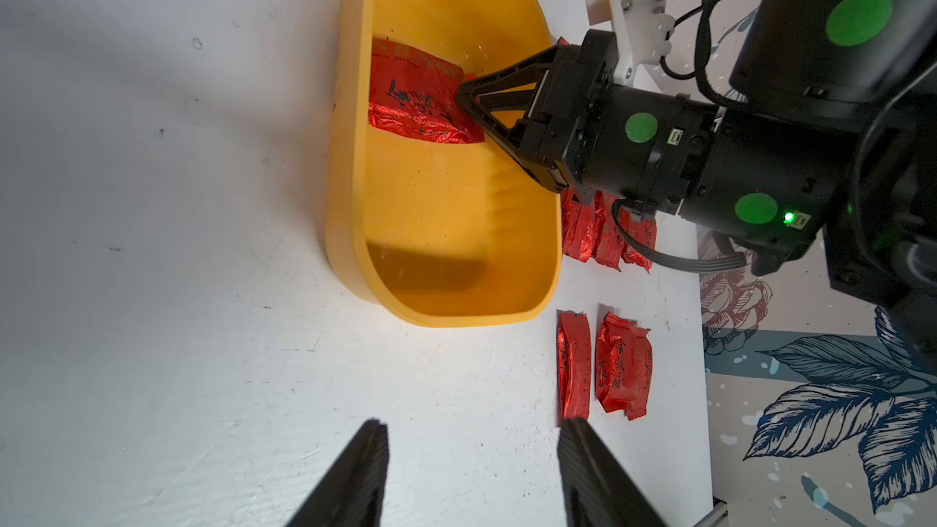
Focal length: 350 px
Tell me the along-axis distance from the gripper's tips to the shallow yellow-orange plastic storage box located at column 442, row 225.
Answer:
Approximately 17.4 cm.
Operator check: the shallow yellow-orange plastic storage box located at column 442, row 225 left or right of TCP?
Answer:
Left.
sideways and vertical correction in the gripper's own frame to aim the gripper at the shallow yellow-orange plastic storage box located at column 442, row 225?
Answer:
Left by 2.5 cm, down by 2.6 cm.
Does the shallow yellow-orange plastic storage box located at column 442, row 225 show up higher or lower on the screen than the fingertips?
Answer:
Higher.
